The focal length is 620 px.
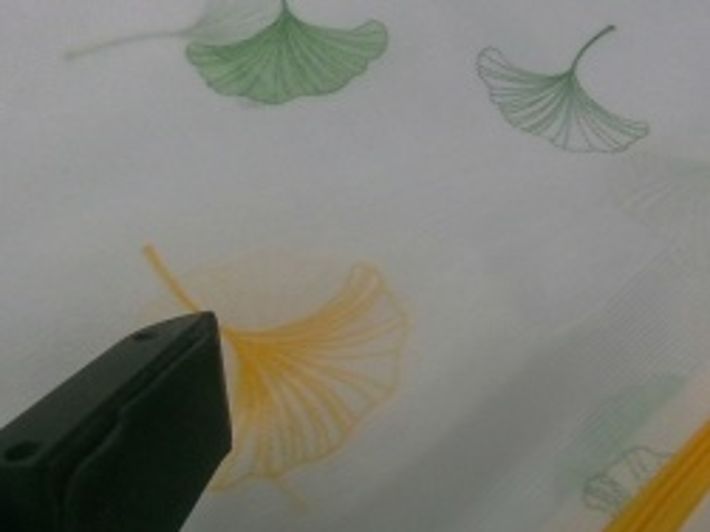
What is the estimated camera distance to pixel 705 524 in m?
0.126

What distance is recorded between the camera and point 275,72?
17.9cm

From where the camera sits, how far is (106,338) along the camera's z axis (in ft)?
0.462

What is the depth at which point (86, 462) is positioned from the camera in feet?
0.211

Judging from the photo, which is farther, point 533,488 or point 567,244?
point 567,244

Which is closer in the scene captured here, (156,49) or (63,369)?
(63,369)

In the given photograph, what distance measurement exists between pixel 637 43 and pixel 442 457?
0.508 feet

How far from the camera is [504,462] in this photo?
131 mm

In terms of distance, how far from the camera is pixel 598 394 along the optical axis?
13.9 cm

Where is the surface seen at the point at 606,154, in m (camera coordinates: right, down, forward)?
(0.075, -0.033, 0.174)

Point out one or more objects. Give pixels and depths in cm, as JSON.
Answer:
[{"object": "bag", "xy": [490, 224], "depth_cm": 16.0}, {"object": "zipper", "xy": [702, 448], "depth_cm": 13.4}]

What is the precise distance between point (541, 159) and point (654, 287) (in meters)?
0.048

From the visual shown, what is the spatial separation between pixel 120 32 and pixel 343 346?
109 millimetres

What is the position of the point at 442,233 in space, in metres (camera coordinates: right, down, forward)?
(0.023, -0.008, 0.158)

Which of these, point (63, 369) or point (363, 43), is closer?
point (63, 369)

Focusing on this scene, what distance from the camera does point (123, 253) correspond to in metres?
0.150

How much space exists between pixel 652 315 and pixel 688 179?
5.0 cm

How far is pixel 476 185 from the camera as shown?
16.6 centimetres
